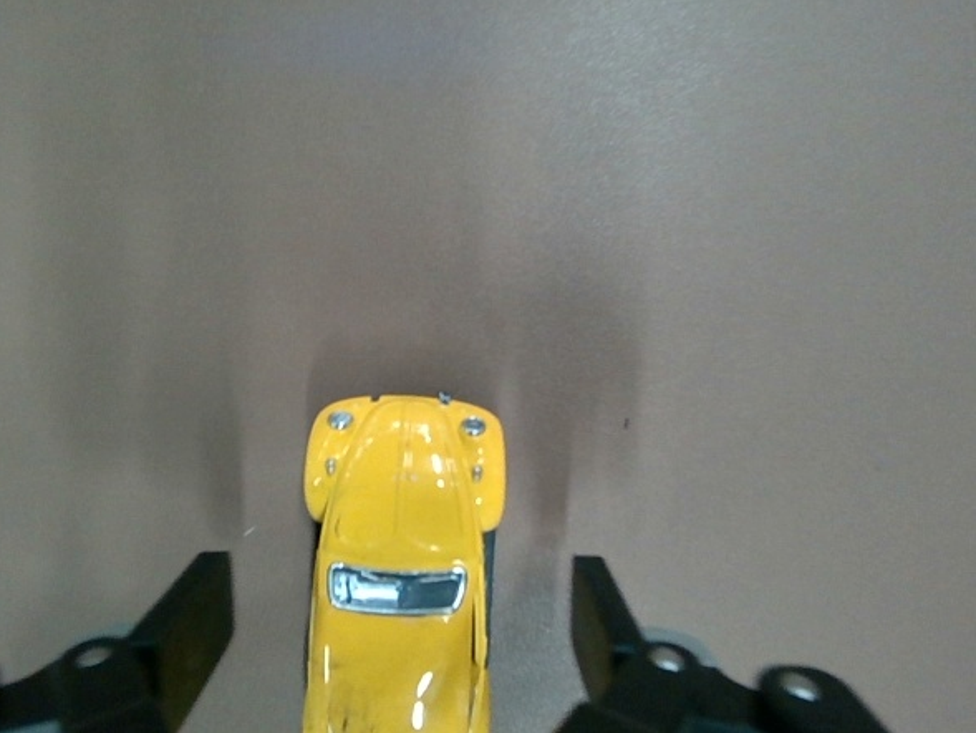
Operator: Could you estimate how far the yellow beetle car located at 398,577 is from the fingertips of the gripper in m? A rough figure will do. Leave out the unit.
Robot: 0.04
